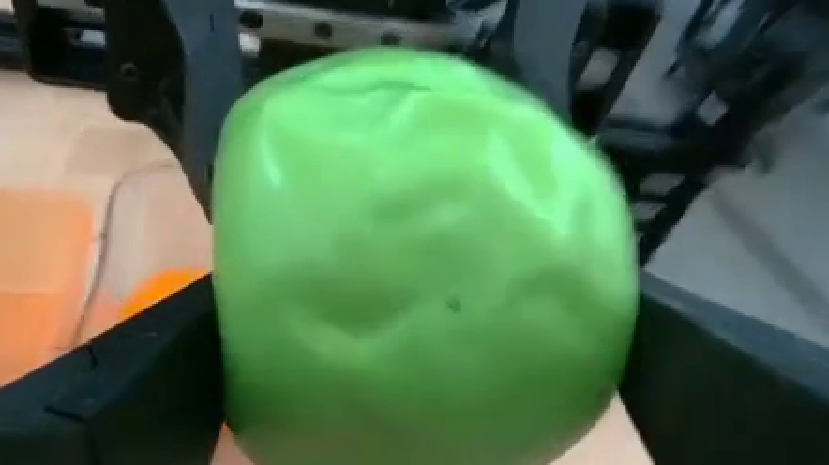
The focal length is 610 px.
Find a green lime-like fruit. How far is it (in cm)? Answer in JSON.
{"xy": [426, 263], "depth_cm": 7.8}
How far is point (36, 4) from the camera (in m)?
0.158
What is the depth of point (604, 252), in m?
0.083
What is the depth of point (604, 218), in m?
0.085
